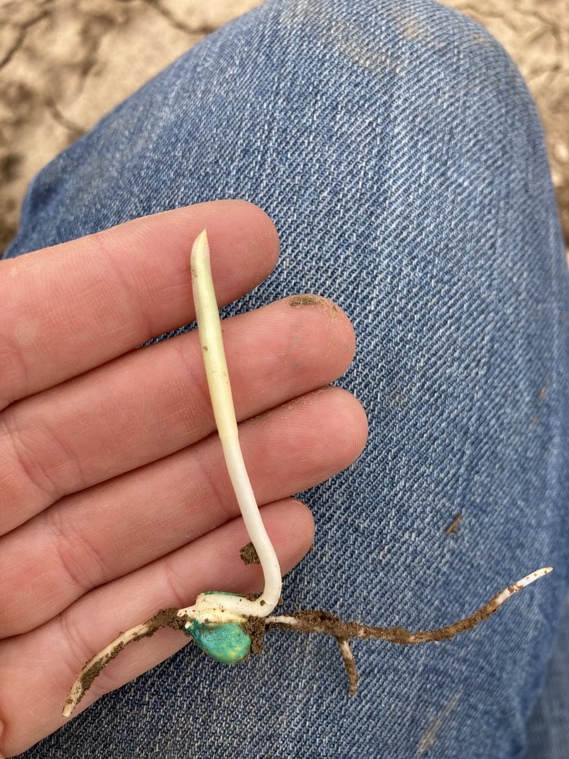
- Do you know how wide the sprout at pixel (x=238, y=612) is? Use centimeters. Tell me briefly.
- 9.4cm
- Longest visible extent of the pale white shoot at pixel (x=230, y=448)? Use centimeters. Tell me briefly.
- 7.3cm or so.
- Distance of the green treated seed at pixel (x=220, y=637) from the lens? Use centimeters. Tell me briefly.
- The green treated seed at pixel (x=220, y=637) sits about 16.6cm away.
